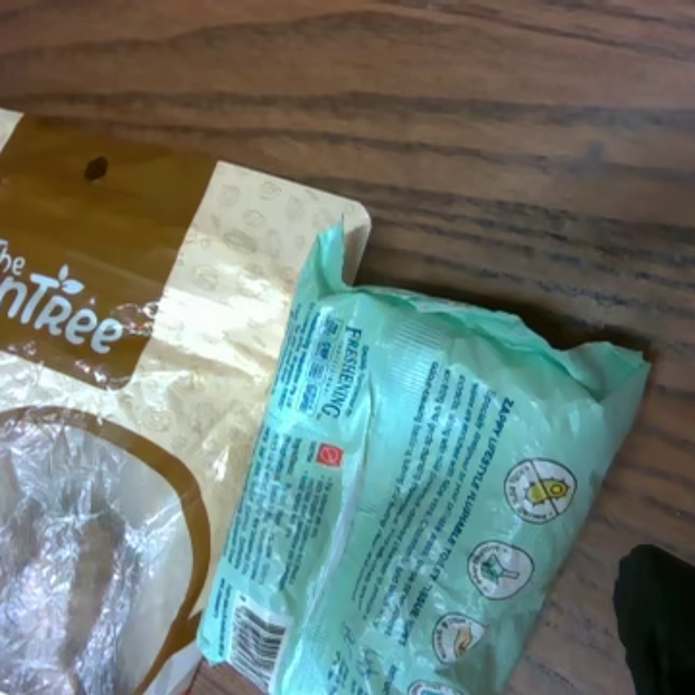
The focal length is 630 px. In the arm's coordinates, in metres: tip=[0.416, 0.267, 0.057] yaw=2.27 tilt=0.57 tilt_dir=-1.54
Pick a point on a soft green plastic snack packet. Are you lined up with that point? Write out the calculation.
Soft green plastic snack packet: pixel (444, 431)
Going straight down, the gripper lands at: (406, 498)
Gap right in the picture ≈ 0.008 m
Gap up in the picture ≈ 0.016 m
Picture right, in the arm's axes = (cos(yaw), sin(yaw)) = (cos(2.27), sin(2.27)) = (-0.644, 0.765)
Picture up, in the arm's axes = (-sin(yaw), cos(yaw)) = (-0.765, -0.644)
Move = gap right · picture right + gap up · picture up = 0.008 · (-0.644, 0.765) + 0.016 · (-0.765, -0.644) = (-0.017, -0.004) m
New position = tip + move = (0.416, 0.267) + (-0.017, -0.004) = (0.399, 0.263) m
Length of the move = √((-0.017)² + (-0.004)²) = 0.017 m
Lined up (within 0.02 m)? 0.017 < 0.02, so yes
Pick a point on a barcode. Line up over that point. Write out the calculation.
Barcode: pixel (255, 634)
Going straight down, the gripper lands at: (406, 498)
Gap right in the picture ≈ -0.040 m
Gap up in the picture ≈ -0.042 m
Picture right, in the arm's axes = (cos(yaw), sin(yaw)) = (cos(2.27), sin(2.27)) = (-0.644, 0.765)
Picture up, in the arm's axes = (-sin(yaw), cos(yaw)) = (-0.765, -0.644)
Move = gap right · picture right + gap up · picture up = -0.040 · (-0.644, 0.765) + (-0.042) · (-0.765, -0.644) = (0.058, -0.004) m
New position = tip + move = (0.416, 0.267) + (0.058, -0.004) = (0.474, 0.263) m
Length of the move = √(0.058² + (-0.004)²) = 0.058 m
Lined up to begin with (within 0.02 m)? 0.058 ≥ 0.02, so no
